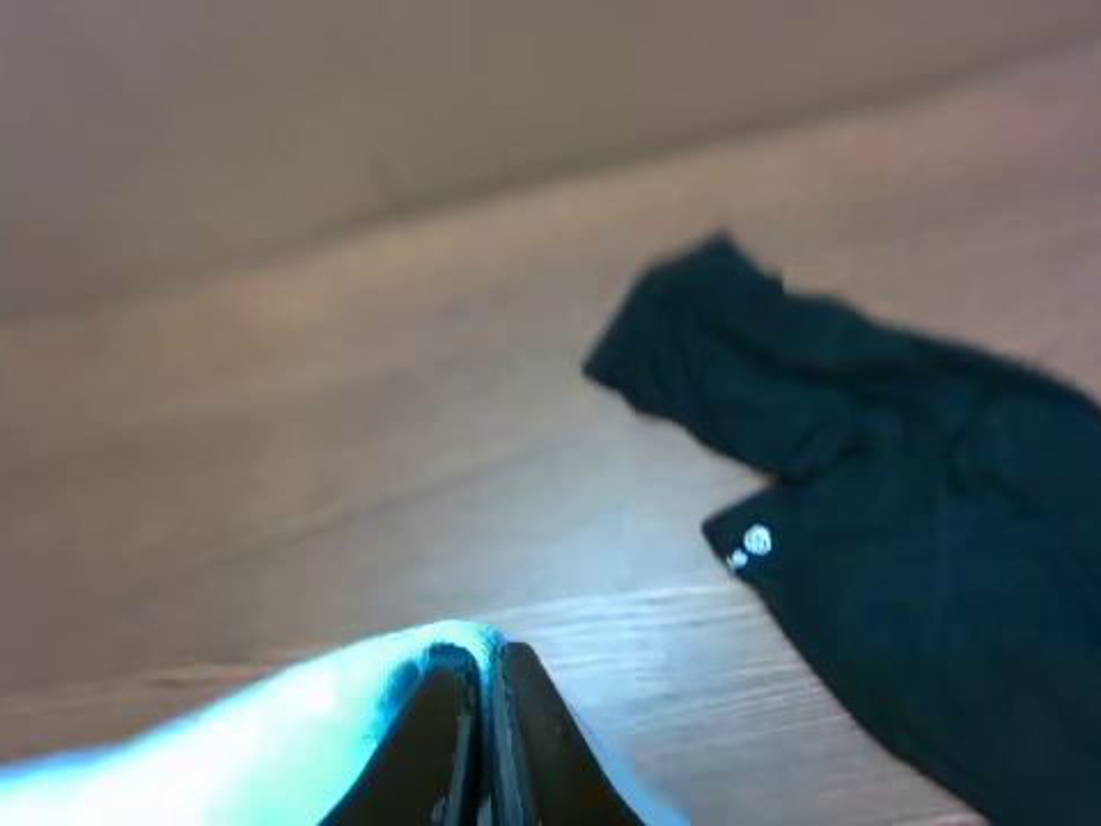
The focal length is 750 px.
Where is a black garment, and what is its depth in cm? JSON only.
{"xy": [975, 551], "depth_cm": 47.9}
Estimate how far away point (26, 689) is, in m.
0.588
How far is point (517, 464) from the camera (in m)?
0.584
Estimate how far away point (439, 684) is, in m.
0.078
